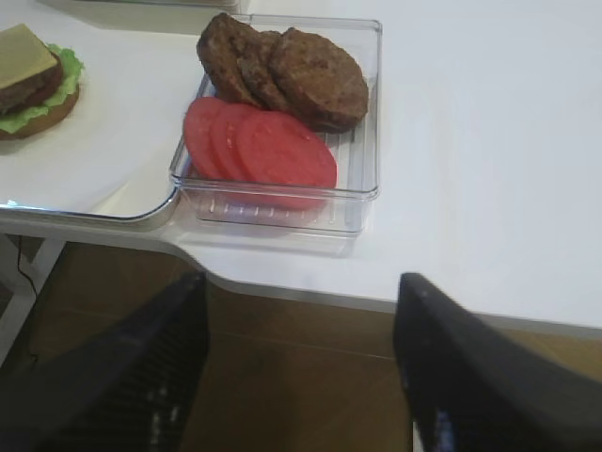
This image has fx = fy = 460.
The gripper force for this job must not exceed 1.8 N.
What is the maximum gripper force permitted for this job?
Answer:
1.8 N
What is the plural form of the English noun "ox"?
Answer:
Oxen
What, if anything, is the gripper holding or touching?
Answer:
The gripper is not holding or touching anything.
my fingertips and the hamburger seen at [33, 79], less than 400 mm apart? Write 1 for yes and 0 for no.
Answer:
1
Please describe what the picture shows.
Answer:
The picture shows a clear container of tomato slices and brown patties on a white table, beside a tray with a partly assembled burger, with two dark gripper fingers in the foreground.
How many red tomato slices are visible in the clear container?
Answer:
Three slices
